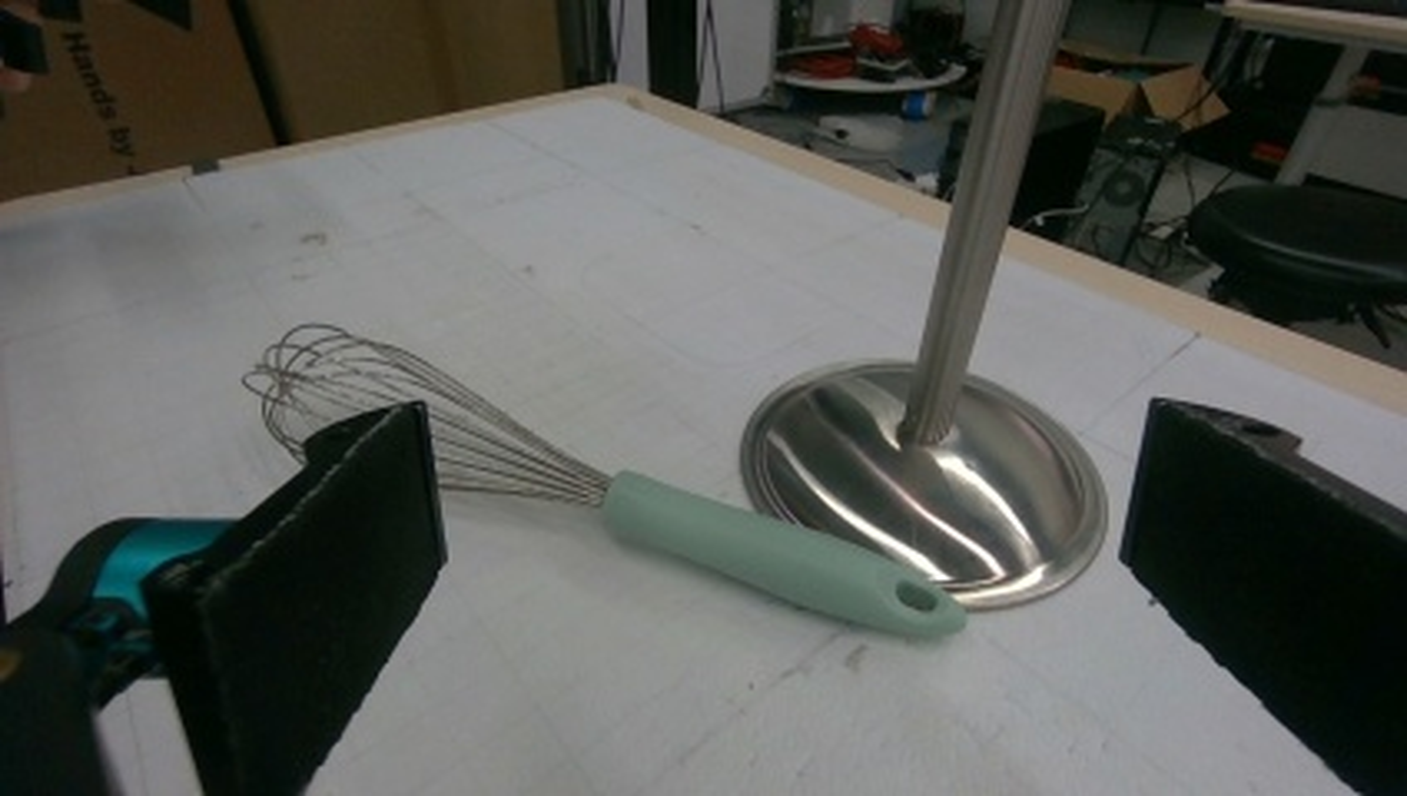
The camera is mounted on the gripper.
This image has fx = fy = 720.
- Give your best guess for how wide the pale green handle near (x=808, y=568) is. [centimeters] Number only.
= 2.4
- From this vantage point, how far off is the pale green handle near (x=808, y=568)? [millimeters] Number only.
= 234
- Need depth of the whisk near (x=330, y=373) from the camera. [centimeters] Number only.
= 35.3
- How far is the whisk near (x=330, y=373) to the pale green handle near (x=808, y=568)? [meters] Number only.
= 0.257
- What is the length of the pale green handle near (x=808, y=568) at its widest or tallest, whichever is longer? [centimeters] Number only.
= 12.5
